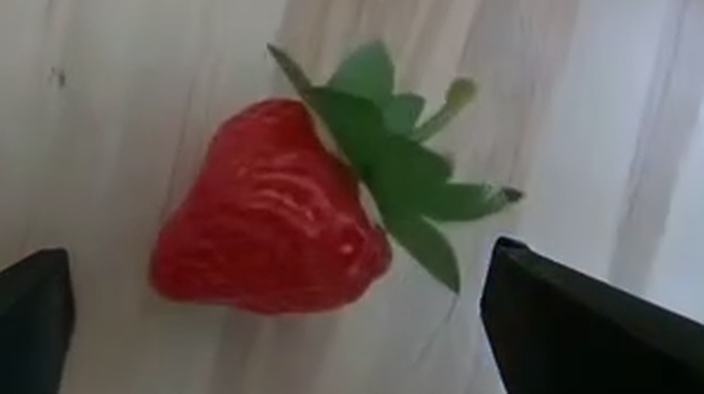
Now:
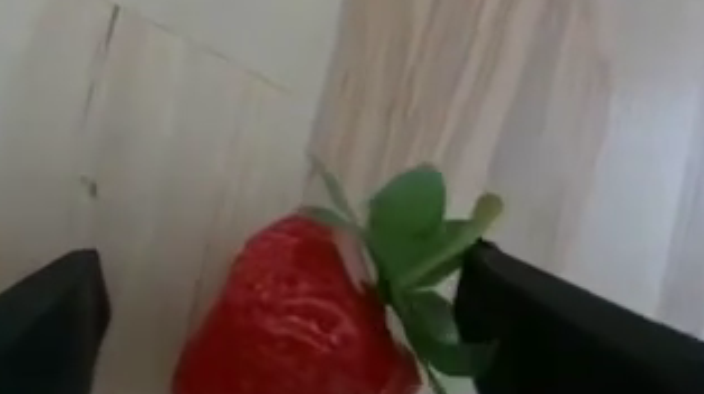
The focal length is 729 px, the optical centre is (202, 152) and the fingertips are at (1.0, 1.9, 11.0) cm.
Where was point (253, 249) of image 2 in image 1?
[229, 130]
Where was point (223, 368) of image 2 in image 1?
[200, 245]
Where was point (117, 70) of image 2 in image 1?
out of view
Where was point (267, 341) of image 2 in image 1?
[244, 216]
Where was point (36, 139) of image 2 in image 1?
[2, 31]
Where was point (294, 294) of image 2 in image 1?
[270, 169]
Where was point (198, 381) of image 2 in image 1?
[176, 259]
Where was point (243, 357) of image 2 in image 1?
[219, 232]
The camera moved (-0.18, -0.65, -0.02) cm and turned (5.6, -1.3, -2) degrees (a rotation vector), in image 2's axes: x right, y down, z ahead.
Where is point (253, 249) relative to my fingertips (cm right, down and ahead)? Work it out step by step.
In image 1: (229, 130)
Lens distortion: small
Without the rotation = (229, 130) rotated by (-5.6, 1.3, 2) degrees = (245, 203)
Shift in y = 203 - 249 = -46 px
Pixels from centre = 203 - 152 = 51 px
Depth = (focal length · move down - pixels from centre · move ahead) / shift = (729 · (-0.65) - 51 · (-0.02)) / (-46) = (-473.85 - (-1.02)) / (-46) = -472.83 / (-46) = 10.3 cm
Right of the camera = (x - centre x) · depth / focal length = (253 - 202) · 10.3 / 729 = 0.7 cm
Down from the camera = (y - centre y) · depth / focal length = (249 - 152) · 10.3 / 729 = 1.4 cm
Offset = (right, down, depth) - fingertips = (0.7, 1.4, 10.3) - (1.0, 1.9, 11.0) = (-0.3, -0.5, -0.7) cm
Would closing now pinch that exact spot? yes
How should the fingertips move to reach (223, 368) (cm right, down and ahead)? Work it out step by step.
In image 1: (200, 245)
Lens distortion: small
Without the rotation = (200, 245) rotated by (-5.6, 1.3, 2) degrees = (212, 319)
Shift in y = 319 - 368 = -49 px
Pixels from centre = 319 - 152 = 167 px
Depth = (focal length · move down - pixels from centre · move ahead) / shift = (729 · (-0.65) - 167 · (-0.02)) / (-49) = (-473.85 - (-3.34)) / (-49) = -470.51 / (-49) = 9.6 cm
Right of the camera = (x - centre x) · depth / focal length = (223 - 202) · 9.6 / 729 = 0.3 cm
Down from the camera = (y - centre y) · depth / focal length = (368 - 152) · 9.6 / 729 = 2.8 cm
Offset = (right, down, depth) - fingertips = (0.3, 2.8, 9.6) - (1.0, 1.9, 11.0) = (-0.7, 0.9, -1.4) cm
Would closing now pinch that exact spot? yes
